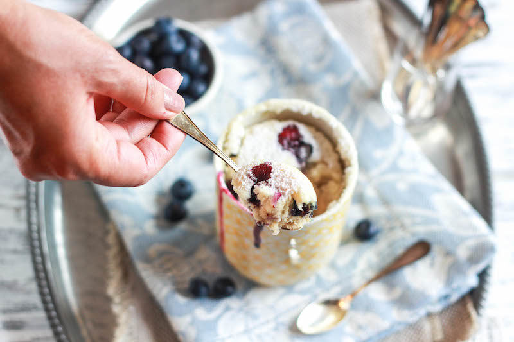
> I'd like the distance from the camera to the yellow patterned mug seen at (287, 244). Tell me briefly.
Roughly 0.392 m from the viewpoint.
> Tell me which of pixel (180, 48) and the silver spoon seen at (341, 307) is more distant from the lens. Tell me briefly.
That's pixel (180, 48).
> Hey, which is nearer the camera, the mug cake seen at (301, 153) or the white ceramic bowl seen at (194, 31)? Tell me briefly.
It's the mug cake.
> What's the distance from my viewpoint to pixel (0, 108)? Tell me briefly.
I'd estimate 0.346 m.
